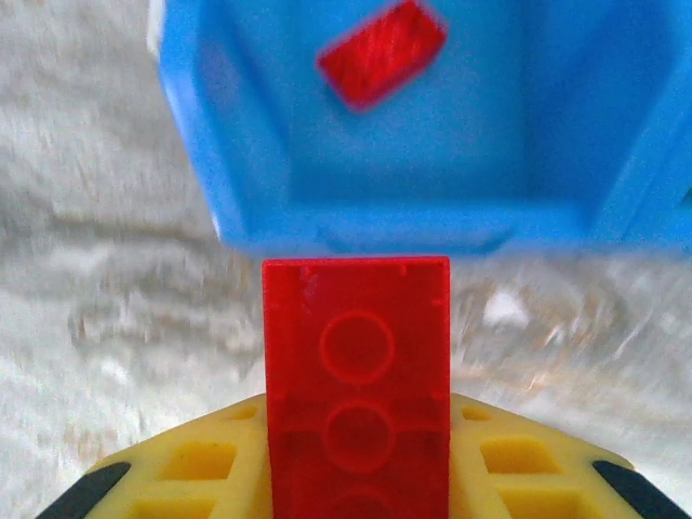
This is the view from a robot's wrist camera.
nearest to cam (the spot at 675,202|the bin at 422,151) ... spot at 675,202
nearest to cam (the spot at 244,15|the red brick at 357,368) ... red brick at 357,368
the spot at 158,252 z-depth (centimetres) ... 22.8
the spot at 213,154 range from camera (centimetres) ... 14.3
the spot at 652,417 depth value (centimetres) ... 19.5
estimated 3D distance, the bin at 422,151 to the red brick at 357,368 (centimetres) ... 17.8
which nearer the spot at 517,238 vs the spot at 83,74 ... spot at 517,238
